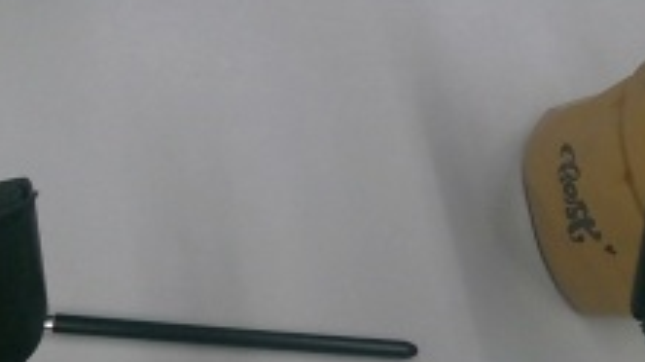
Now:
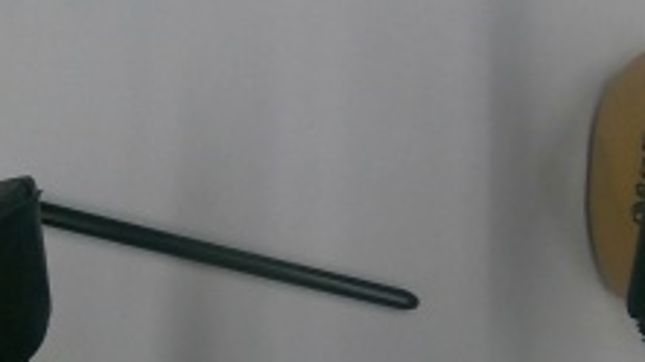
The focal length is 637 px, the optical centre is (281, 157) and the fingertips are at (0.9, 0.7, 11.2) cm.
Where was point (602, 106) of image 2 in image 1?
[526, 161]
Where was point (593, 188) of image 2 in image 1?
[539, 226]
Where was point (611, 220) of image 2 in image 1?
[560, 247]
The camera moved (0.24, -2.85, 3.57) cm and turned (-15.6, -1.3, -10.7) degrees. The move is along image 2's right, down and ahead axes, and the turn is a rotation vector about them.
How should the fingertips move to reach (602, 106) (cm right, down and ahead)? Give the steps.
Same point in image 1: (526, 161)
Lens distortion: small
With the camera's turn undone = (526, 161) rotated by (15.6, 1.3, 10.7) degrees = (561, 33)
Parallax in y = 33 - 106 = -73 px
Pixels from centre = 33 - 157 = -124 px
Depth = (focal length * move down - pixels from centre * move ahead) / parallax = (637 * (-2.85) - (-124) * 3.57) / (-73) = (-1815.45 - (-442.68)) / (-73) = -1372.77 / (-73) = 18.8 cm
Right of the camera = (x - centre x) * depth / focal length = (602 - 281) * 18.8 / 637 = 9.5 cm
Down from the camera = (y - centre y) * depth / focal length = (106 - 157) * 18.8 / 637 = -1.5 cm
Offset = (right, down, depth) - fingertips = (9.5, -1.5, 18.8) - (0.9, 0.7, 11.2) = (8.6, -2.2, 7.6) cm
Would the fingertips close on that exact spot? no
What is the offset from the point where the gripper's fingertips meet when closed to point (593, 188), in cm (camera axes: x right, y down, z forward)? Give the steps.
Same point in image 1: (539, 226)
Lens distortion: small
With the camera's turn undone = (539, 226) rotated by (15.6, 1.3, 10.7) degrees = (554, 101)
Parallax in y = 101 - 188 = -87 px
Pixels from centre = 101 - 157 = -56 px
Depth = (focal length * move down - pixels from centre * move ahead) / parallax = (637 * (-2.85) - (-56) * 3.57) / (-87) = (-1815.45 - (-199.92)) / (-87) = -1615.53 / (-87) = 18.6 cm
Right of the camera = (x - centre x) * depth / focal length = (593 - 281) * 18.6 / 637 = 9.1 cm
Down from the camera = (y - centre y) * depth / focal length = (188 - 157) * 18.6 / 637 = 0.9 cm
Offset = (right, down, depth) - fingertips = (9.1, 0.9, 18.6) - (0.9, 0.7, 11.2) = (8.2, 0.2, 7.4) cm
Would the fingertips close on that exact spot? no
